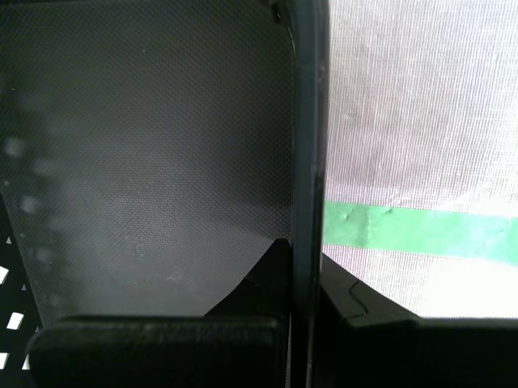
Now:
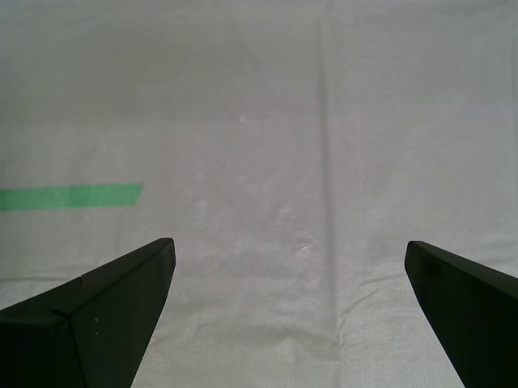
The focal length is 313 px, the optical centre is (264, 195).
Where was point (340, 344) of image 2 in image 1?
out of view
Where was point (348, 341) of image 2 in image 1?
out of view
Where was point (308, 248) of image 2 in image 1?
out of view
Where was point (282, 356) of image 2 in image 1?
out of view
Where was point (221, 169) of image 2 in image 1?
out of view
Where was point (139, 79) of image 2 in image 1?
out of view
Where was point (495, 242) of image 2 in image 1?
out of view
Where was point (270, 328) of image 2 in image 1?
out of view
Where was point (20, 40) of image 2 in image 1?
out of view
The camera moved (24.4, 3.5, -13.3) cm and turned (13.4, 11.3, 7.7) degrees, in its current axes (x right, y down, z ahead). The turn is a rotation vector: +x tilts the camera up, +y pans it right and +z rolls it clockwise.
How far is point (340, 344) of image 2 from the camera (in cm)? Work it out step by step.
Match in image 1: out of view, so can't triangulate
Depth by eye: about 27.1 cm
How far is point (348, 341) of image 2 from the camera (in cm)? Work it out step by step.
Match in image 1: out of view, so can't triangulate
Depth by eye: about 27.1 cm
